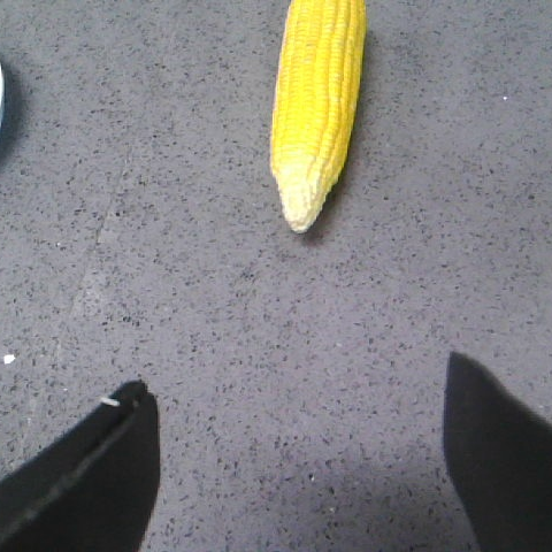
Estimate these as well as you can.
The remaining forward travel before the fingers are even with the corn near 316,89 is 224 millimeters.
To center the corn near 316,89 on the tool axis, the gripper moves 8 millimeters to the right and 51 millimeters up.
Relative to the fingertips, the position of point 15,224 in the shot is higher.
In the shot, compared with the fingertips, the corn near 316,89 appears higher.
